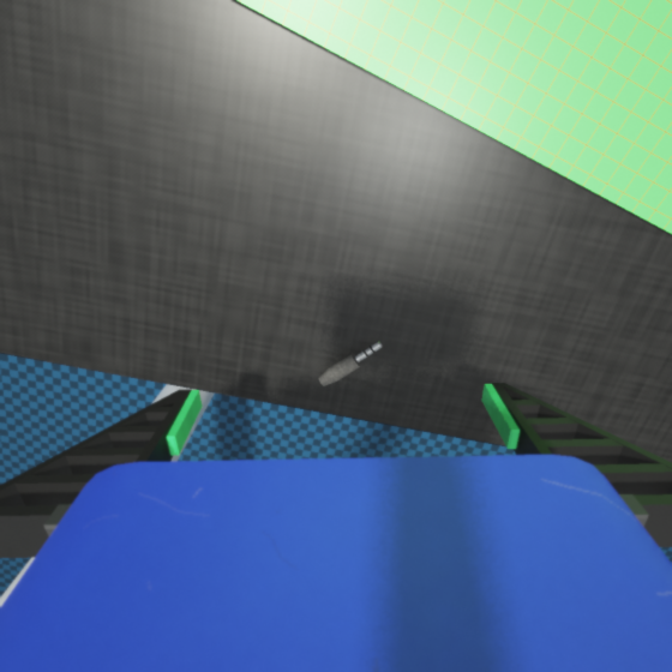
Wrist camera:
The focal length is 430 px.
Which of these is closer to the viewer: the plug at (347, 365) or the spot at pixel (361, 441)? The plug at (347, 365)
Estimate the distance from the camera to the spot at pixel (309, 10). Roughly 5.9 inches
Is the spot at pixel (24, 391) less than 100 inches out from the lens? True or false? True
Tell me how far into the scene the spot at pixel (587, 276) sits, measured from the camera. Roughly 7.3 inches
